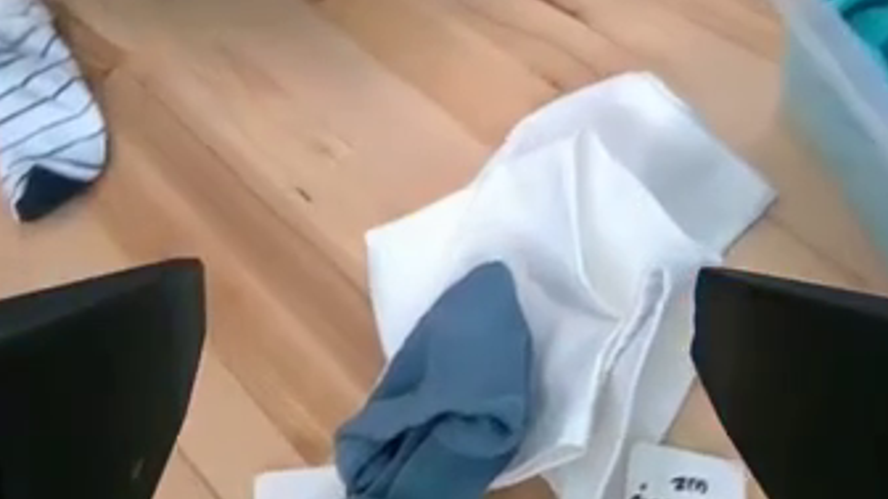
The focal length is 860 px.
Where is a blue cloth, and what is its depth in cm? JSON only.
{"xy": [453, 415], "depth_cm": 32.3}
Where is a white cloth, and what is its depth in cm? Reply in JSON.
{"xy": [611, 201], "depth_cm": 35.3}
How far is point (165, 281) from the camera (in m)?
0.102
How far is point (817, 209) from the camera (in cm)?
37.5
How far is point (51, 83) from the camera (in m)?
0.530
